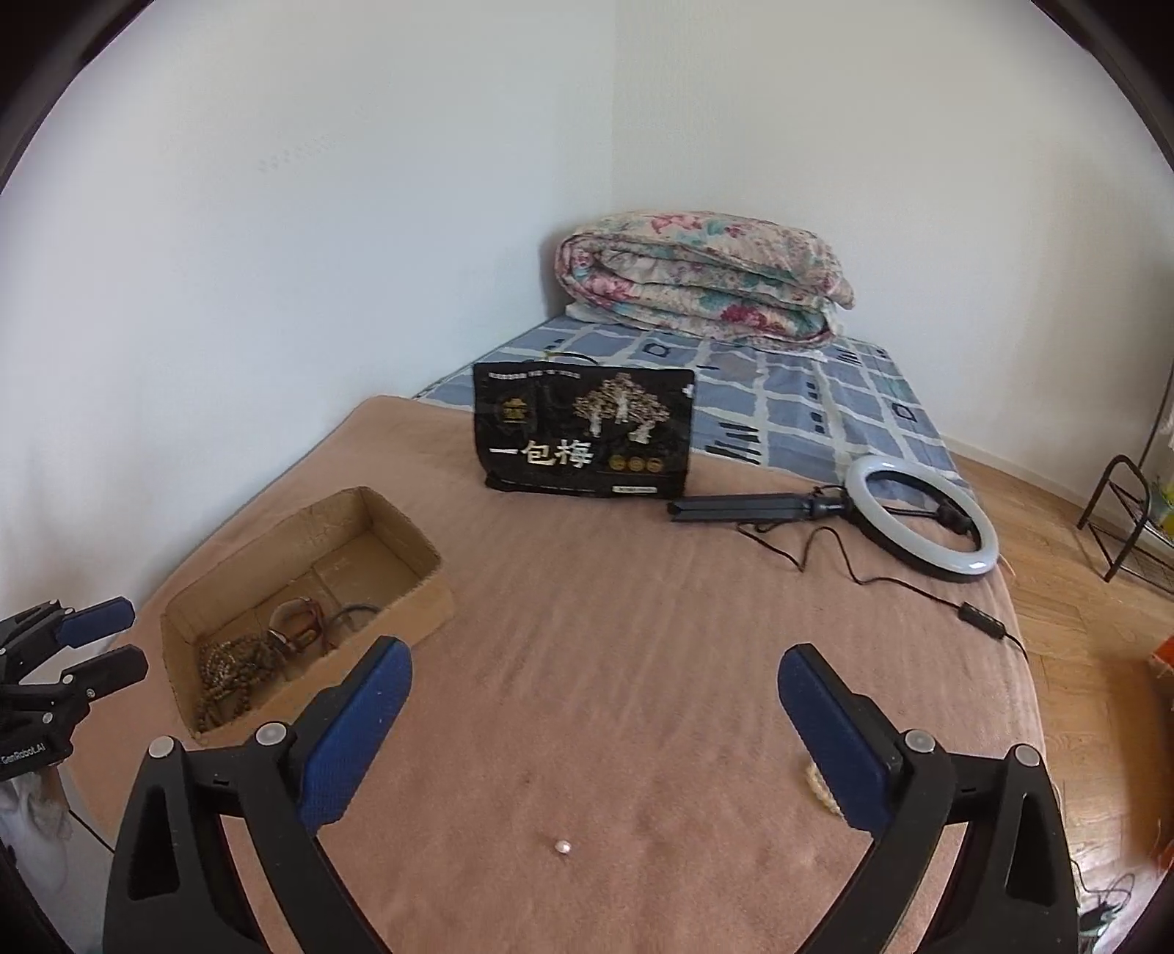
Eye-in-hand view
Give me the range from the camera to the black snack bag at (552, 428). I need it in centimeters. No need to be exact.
48 centimeters.

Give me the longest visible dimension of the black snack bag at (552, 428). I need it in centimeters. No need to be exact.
23 centimeters.

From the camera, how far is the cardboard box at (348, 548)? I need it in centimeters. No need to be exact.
42 centimeters.

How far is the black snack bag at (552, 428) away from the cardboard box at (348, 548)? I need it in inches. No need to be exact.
10 inches.

